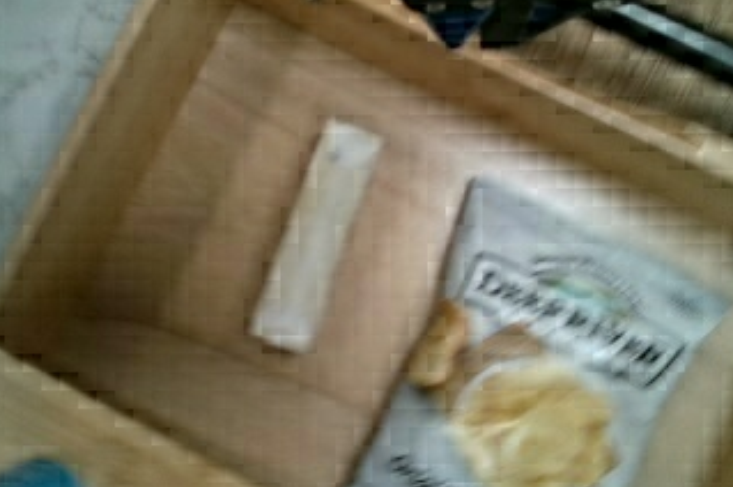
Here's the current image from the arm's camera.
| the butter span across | 3.1 cm |
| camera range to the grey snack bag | 33.4 cm |
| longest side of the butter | 11.8 cm |
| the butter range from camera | 35.5 cm |
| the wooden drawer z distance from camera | 34.2 cm |
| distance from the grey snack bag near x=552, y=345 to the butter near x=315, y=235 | 12.5 cm |
